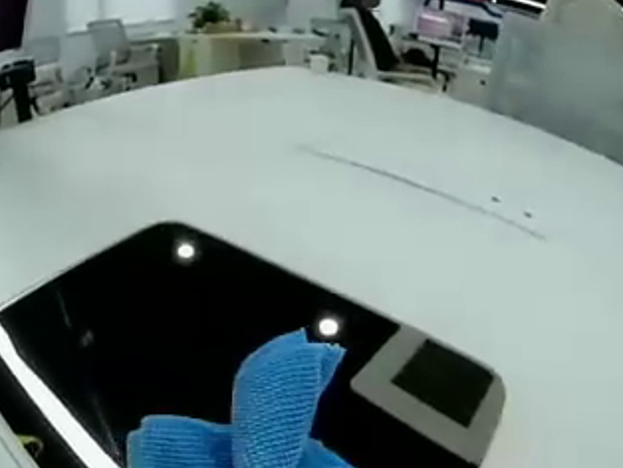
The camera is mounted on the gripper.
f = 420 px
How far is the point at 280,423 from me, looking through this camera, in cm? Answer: 10.9
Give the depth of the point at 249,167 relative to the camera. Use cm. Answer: 37.6
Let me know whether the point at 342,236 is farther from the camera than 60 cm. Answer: No
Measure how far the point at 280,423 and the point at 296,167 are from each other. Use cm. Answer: 29.9
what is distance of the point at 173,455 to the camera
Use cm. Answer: 11.0
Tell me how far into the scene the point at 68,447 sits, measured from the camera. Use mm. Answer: 118
